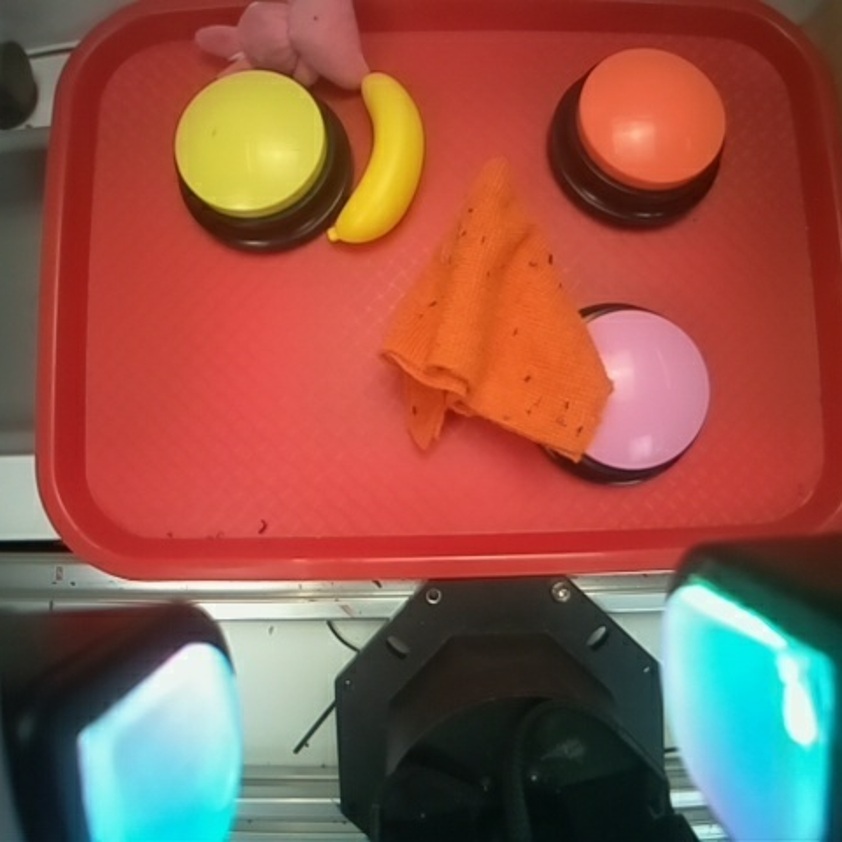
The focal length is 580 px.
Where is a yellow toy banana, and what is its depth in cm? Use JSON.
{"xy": [381, 158], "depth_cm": 27.7}
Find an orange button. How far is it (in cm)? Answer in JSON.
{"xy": [651, 121], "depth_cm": 25.4}
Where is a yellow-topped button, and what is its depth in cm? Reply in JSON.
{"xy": [256, 151], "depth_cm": 26.7}
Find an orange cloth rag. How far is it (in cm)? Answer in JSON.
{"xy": [502, 335], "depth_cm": 25.9}
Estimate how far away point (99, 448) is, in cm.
28.6
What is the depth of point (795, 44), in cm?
28.2
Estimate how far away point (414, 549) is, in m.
0.274
